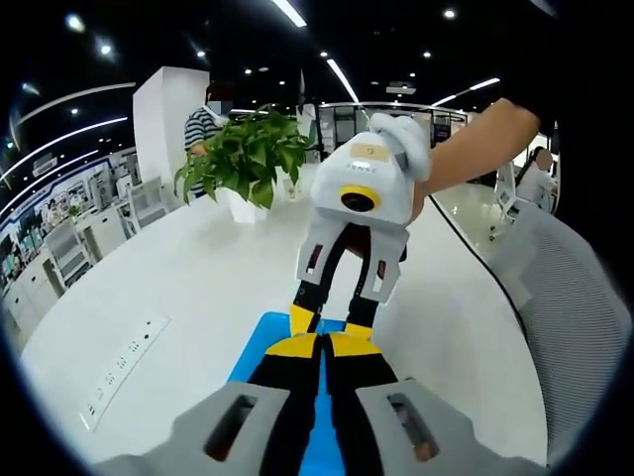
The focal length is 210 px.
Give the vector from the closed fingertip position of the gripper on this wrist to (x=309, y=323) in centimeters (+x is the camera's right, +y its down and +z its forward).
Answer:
(-1.3, 1.0, 4.4)

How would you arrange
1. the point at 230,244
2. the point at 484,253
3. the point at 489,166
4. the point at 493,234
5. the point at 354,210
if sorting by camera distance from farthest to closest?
1. the point at 493,234
2. the point at 484,253
3. the point at 230,244
4. the point at 489,166
5. the point at 354,210

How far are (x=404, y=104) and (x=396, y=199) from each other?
643.0 cm

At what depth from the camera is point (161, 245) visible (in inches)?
20.84

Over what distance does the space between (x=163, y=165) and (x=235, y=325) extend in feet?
10.142

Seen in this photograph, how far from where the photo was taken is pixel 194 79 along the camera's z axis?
2.150 metres

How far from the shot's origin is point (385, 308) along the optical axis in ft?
0.949

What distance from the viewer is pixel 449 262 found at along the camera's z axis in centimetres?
37.0

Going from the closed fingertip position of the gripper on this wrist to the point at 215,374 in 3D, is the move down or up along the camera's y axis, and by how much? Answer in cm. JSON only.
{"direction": "down", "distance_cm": 11.1}

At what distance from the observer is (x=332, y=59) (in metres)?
2.937

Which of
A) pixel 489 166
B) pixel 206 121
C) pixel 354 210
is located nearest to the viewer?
pixel 354 210

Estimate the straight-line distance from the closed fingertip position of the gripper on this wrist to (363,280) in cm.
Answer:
6.2

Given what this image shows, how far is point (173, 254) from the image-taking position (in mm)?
473

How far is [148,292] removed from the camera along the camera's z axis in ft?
1.088

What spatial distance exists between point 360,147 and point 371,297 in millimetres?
111

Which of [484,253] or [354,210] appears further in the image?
[484,253]

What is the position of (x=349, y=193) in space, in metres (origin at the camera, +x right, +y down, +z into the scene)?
(0.017, -0.028, 0.129)

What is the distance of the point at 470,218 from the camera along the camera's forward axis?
98.94 inches

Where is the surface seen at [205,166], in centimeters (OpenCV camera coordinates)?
(-30.1, -18.9, 46.1)

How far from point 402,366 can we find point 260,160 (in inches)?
18.03

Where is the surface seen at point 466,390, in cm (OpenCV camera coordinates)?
(16.6, 17.3, 14.8)

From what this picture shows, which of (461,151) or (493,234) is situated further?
(493,234)

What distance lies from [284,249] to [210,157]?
1.034 ft

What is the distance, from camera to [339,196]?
13.9 cm

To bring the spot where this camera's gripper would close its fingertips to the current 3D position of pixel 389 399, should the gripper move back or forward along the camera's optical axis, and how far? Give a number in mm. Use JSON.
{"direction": "back", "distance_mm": 65}

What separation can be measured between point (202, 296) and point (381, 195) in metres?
0.355
